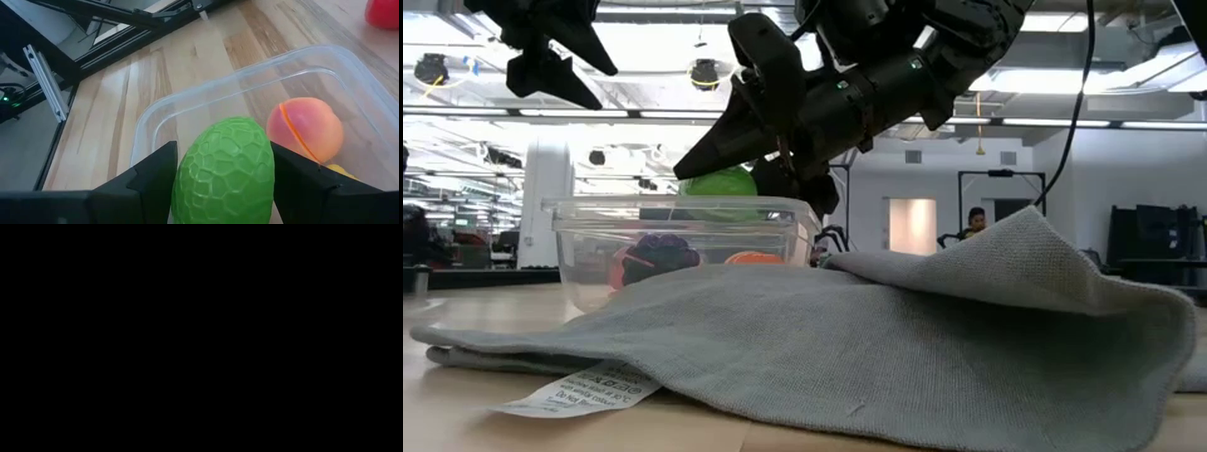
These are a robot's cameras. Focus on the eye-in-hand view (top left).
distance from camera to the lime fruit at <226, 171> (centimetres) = 7.2
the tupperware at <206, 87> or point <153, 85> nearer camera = tupperware at <206, 87>
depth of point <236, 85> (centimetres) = 16.2
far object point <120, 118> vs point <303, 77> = point <120, 118>
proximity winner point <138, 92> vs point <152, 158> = point <152, 158>
